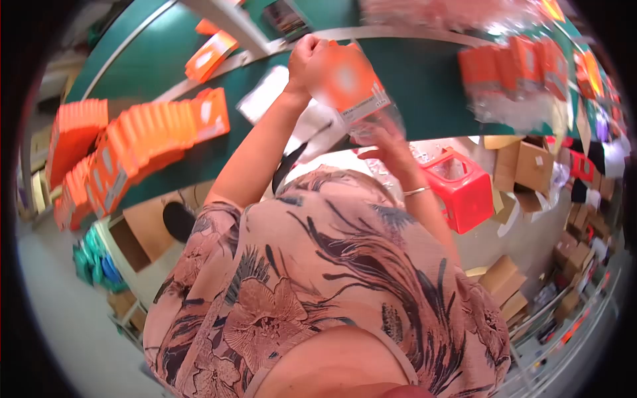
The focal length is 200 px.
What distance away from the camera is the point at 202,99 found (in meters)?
0.429

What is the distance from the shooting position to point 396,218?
234mm

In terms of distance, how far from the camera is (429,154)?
1371 mm

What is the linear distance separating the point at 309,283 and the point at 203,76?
58.4cm

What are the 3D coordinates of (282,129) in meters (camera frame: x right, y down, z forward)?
(-0.066, -0.112, 0.288)

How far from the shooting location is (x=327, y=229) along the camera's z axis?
219mm

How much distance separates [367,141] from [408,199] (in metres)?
0.141

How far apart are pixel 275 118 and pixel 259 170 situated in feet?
0.272

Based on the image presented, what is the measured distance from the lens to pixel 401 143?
1.165 ft

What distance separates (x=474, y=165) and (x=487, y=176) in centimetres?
28.6

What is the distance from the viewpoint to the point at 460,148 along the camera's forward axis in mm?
1353

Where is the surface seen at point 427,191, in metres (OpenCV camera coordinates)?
(0.197, -0.023, 0.364)

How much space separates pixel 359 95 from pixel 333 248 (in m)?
0.250

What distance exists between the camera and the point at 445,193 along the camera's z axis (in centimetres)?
96.7

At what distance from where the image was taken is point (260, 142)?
283 millimetres

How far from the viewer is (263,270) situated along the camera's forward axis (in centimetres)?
15.7

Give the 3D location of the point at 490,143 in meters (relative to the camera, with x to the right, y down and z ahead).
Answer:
(1.395, -0.513, 1.263)

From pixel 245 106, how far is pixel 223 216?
13.57 inches
